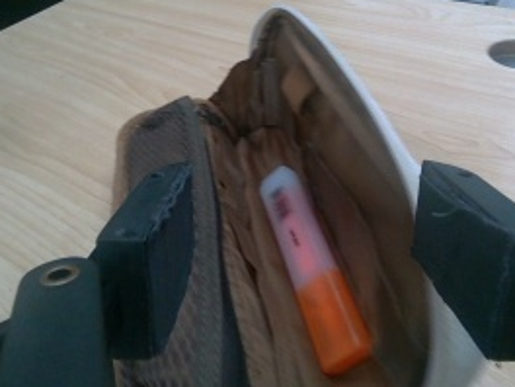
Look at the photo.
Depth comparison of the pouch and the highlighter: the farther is the pouch.
